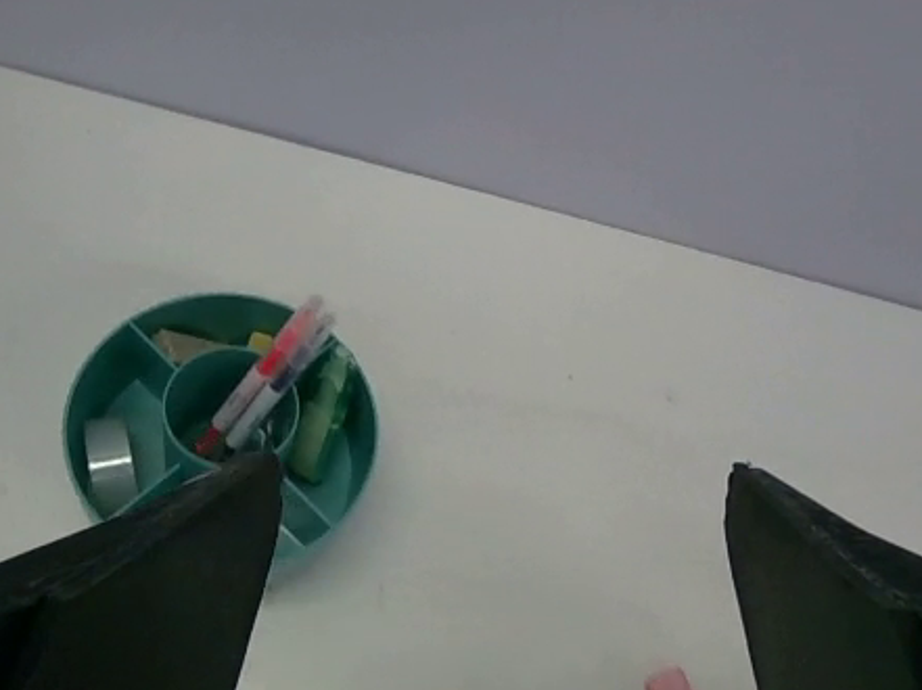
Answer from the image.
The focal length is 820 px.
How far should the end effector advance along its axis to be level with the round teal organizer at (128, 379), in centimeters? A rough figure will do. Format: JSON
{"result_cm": 19}

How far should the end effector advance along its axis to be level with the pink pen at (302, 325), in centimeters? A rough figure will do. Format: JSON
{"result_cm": 18}

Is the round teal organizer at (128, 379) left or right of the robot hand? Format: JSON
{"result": "left"}

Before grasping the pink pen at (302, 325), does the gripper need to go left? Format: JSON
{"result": true}

